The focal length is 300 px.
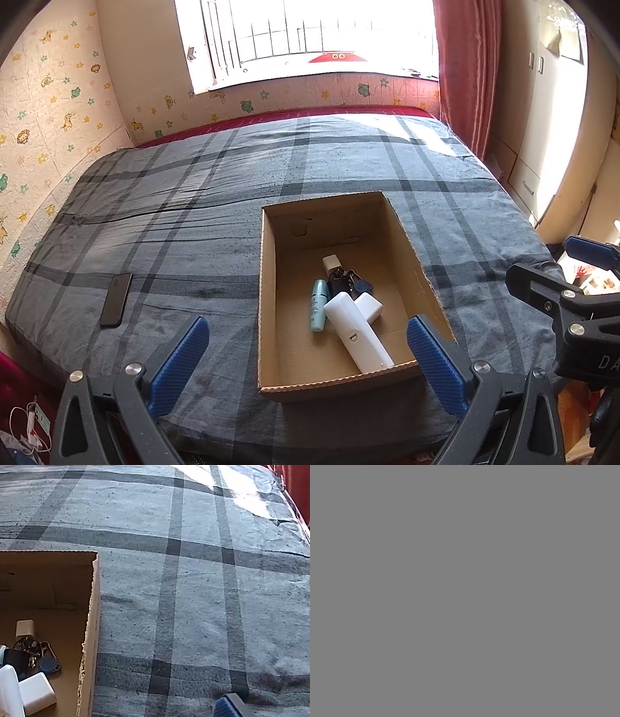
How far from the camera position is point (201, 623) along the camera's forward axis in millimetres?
473

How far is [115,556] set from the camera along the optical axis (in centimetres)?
57.1

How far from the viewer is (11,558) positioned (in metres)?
0.39

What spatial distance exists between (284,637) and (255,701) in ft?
0.45

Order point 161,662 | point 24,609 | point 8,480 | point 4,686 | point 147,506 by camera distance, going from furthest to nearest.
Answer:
1. point 8,480
2. point 147,506
3. point 24,609
4. point 161,662
5. point 4,686

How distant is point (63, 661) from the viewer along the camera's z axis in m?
0.40

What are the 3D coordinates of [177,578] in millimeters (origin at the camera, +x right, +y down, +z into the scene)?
(41, -23, 542)

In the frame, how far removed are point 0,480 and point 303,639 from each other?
2.933 ft

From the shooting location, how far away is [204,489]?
808mm

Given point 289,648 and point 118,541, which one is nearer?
point 289,648

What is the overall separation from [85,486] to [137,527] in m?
0.24

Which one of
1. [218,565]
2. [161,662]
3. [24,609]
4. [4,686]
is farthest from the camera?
[218,565]

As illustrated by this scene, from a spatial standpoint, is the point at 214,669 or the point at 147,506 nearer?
the point at 214,669

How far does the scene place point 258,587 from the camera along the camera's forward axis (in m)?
0.55

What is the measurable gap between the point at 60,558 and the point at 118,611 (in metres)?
0.13

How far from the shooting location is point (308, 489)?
3.768ft

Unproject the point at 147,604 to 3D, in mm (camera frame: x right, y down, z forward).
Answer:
(-13, 23, 491)

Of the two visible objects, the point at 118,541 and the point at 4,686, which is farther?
the point at 118,541

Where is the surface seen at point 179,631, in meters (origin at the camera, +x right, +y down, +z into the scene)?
(0.040, 0.062, 0.458)

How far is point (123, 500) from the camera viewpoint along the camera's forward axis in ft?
2.38

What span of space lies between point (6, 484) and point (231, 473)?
70.0 centimetres

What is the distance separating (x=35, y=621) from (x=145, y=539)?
29.0 cm

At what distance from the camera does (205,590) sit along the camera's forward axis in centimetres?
52.9
